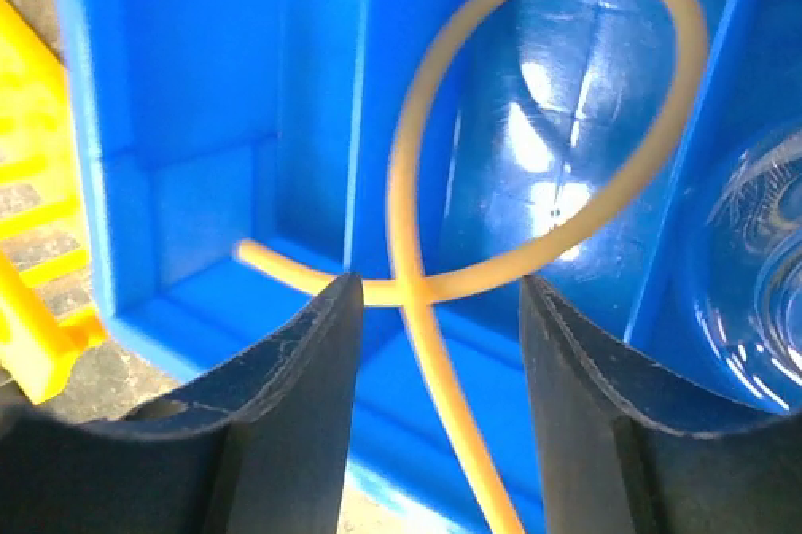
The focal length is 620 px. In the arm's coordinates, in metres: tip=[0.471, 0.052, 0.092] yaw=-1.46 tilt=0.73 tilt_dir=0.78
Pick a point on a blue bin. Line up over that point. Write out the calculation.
Blue bin: pixel (182, 8)
Where the gripper would land: (547, 202)
Error right in the image: about -0.109 m
Error up in the image: about 0.063 m
Image right, in the arm's axes = (cos(yaw), sin(yaw)) = (cos(-1.46), sin(-1.46)) = (0.111, -0.994)
Image up, in the arm's axes = (-sin(yaw), cos(yaw)) = (0.994, 0.111)
Move = error right * image right + error up * image up = -0.109 * (0.111, -0.994) + 0.063 * (0.994, 0.111) = (0.051, 0.115) m
Target = tip + move = (0.471, 0.052) + (0.051, 0.115) = (0.522, 0.167) m
Distance to move = sqrt(0.051^2 + 0.115^2) = 0.126 m
Lined up to begin with (within 0.02 m)? 0.126 >= 0.02, so no
